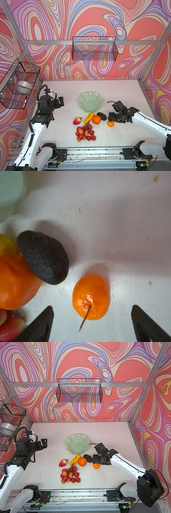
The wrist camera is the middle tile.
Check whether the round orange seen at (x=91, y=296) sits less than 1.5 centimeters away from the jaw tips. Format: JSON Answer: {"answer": false}
